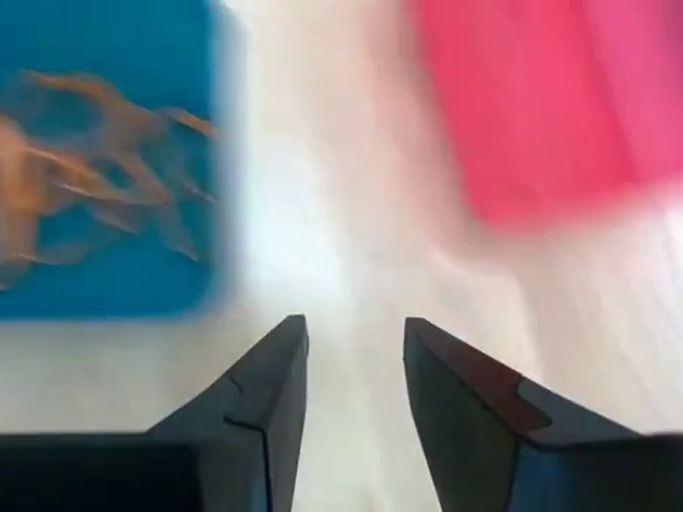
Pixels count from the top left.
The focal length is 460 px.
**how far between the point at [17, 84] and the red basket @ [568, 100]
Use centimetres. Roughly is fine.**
~29 centimetres

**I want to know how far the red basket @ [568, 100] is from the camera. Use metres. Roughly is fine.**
Estimated at 0.28 metres.

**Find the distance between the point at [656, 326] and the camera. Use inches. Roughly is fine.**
Somewhere near 10 inches.

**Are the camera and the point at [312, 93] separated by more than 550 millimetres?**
No.

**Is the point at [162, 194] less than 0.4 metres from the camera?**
Yes.

